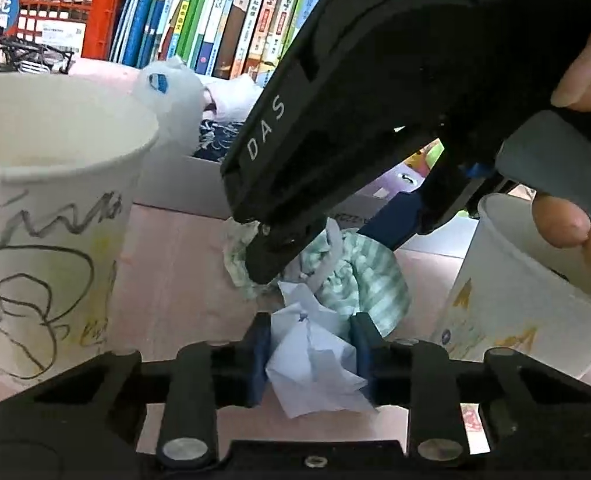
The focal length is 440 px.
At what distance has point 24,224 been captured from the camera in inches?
3.28

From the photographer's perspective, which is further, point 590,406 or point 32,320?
point 32,320

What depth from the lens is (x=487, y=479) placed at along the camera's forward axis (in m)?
0.051

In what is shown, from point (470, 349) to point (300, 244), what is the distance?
74 mm

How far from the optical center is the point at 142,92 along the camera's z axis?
0.234 metres

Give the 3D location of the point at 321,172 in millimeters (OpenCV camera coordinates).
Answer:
(7, -18, 116)

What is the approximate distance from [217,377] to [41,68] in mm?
443

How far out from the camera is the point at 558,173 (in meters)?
0.094

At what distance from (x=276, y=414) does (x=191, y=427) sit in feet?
0.300

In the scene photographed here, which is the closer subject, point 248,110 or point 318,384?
point 318,384

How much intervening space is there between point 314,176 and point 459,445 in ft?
0.256

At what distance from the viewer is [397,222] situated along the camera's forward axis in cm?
19.1

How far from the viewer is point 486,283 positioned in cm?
13.3

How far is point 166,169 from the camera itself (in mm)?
232

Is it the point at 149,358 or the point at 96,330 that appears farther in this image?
the point at 149,358

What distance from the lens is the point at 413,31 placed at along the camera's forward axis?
0.078 m

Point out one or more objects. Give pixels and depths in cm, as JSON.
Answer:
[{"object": "crumpled white paper", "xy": [314, 369], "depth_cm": 12.5}]

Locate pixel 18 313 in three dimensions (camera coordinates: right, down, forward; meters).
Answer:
(-0.075, 0.021, 0.099)
